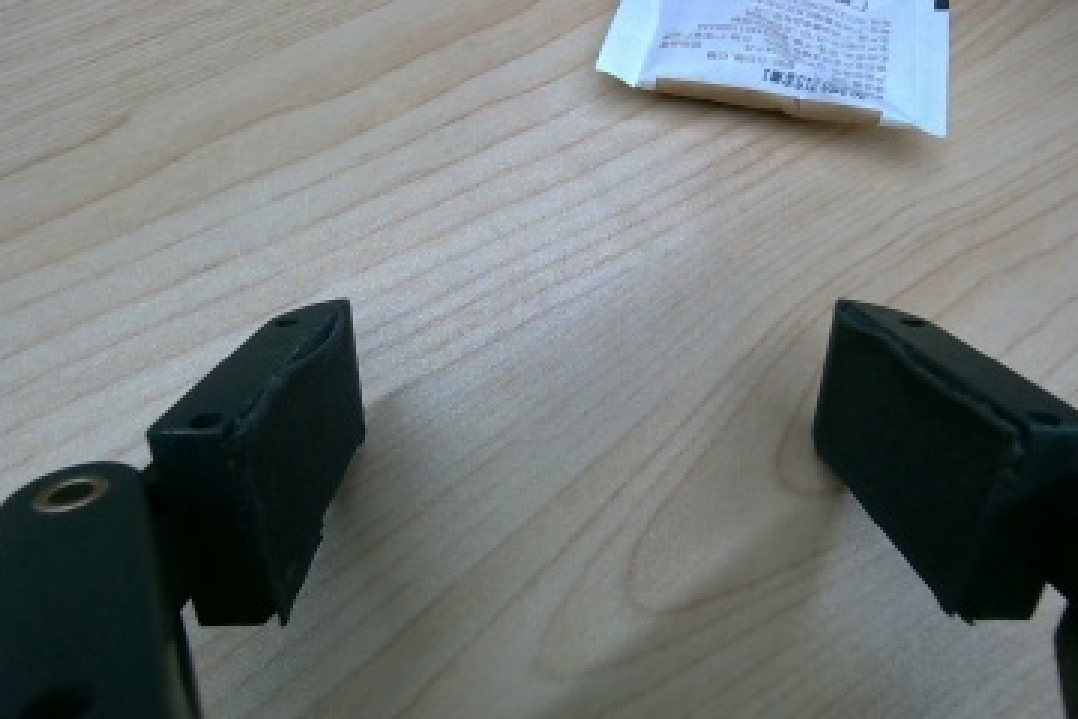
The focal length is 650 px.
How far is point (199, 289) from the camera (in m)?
0.113
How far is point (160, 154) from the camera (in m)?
0.125
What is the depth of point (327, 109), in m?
0.131
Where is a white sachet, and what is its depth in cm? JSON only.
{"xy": [795, 58], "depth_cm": 12.7}
